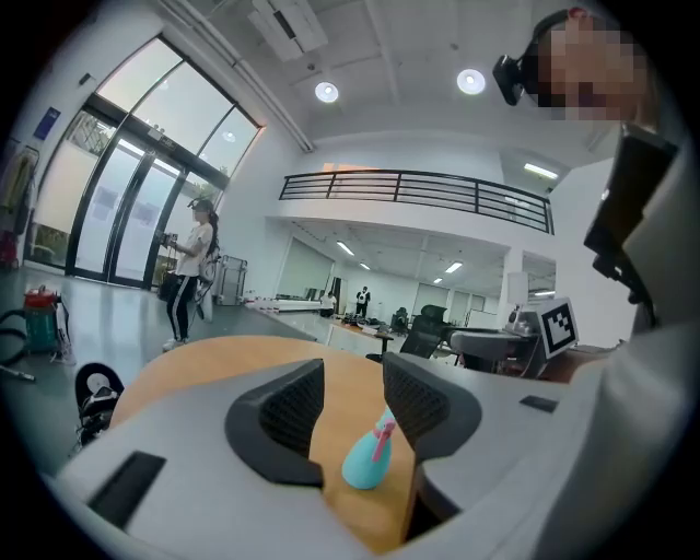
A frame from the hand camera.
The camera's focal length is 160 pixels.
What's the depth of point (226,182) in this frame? 2.76m
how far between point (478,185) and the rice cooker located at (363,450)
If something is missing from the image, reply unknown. unknown
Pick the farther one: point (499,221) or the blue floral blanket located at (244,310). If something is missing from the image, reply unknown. unknown
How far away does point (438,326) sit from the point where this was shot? 1.49m
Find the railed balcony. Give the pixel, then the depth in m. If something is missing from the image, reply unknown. (415,197), 2.75m
